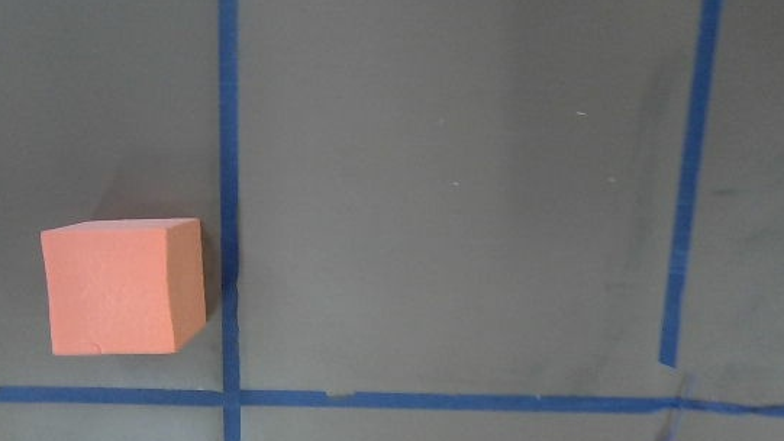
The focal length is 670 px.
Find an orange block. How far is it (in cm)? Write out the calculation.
Location: (125, 280)
Endpoints: (47, 291), (202, 283)
Size in the image = √((202 - 47)² + (291 - 283)²) = 155 px
True size ≈ 7.7 cm
Distance from the camera = focal length · true size / size in the image = 670 · 7.7 / 155 = 33.3 cm
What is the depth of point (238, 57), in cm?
34.9
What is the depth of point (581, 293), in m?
0.368
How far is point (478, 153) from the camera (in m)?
0.355
